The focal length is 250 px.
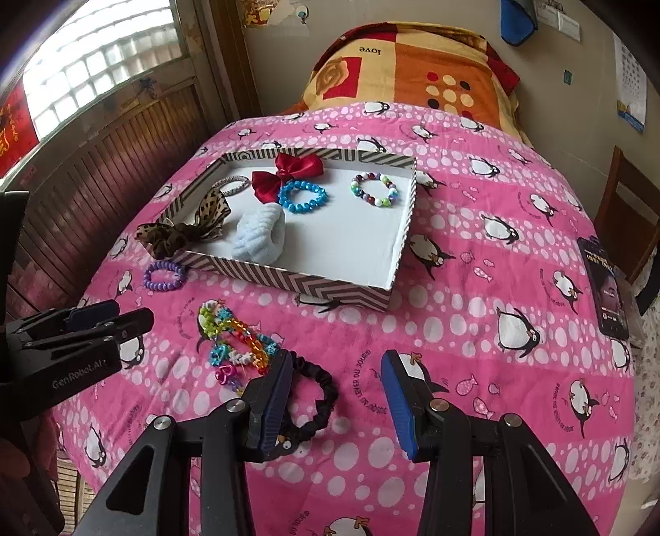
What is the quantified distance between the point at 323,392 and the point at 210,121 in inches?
32.89

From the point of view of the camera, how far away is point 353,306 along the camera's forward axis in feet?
0.745

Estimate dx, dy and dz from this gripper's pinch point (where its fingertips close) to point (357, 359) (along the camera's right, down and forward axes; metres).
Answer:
(0.019, 0.017, 0.071)

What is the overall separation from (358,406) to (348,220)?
0.202 meters

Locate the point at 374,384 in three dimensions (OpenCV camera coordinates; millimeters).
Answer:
(33, 71, 187)

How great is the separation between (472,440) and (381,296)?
0.144 metres

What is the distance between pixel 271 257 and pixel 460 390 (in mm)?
208

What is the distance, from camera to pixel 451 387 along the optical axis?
6.95 inches

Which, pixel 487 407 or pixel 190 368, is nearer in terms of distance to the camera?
pixel 487 407

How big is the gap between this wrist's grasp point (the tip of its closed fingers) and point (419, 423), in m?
0.066

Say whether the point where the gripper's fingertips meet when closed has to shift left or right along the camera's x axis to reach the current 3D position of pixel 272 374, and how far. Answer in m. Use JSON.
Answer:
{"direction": "left", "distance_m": 0.025}

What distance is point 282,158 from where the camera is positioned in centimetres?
34.1

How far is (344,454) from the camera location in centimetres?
15.9

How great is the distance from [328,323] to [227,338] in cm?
9.4

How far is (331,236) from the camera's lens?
27.7 centimetres

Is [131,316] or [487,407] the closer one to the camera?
[131,316]

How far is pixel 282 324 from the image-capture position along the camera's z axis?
224 millimetres

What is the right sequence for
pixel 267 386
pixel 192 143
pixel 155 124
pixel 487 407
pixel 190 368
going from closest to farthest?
1. pixel 267 386
2. pixel 487 407
3. pixel 190 368
4. pixel 155 124
5. pixel 192 143

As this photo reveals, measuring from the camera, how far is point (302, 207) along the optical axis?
301mm

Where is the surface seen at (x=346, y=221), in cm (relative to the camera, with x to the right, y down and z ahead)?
(1.7, -8.3, 28.8)

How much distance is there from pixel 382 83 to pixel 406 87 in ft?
0.179

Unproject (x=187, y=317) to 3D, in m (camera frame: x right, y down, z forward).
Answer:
(-0.153, 0.026, 0.238)

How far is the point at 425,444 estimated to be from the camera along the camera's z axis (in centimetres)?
6.1

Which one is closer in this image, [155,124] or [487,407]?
[487,407]

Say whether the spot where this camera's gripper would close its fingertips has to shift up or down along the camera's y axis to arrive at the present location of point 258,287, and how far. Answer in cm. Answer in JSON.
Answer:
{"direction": "up", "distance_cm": 4.1}

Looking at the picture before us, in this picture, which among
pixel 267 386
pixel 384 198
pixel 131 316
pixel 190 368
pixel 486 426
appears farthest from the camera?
pixel 384 198

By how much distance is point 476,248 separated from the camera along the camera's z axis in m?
0.252
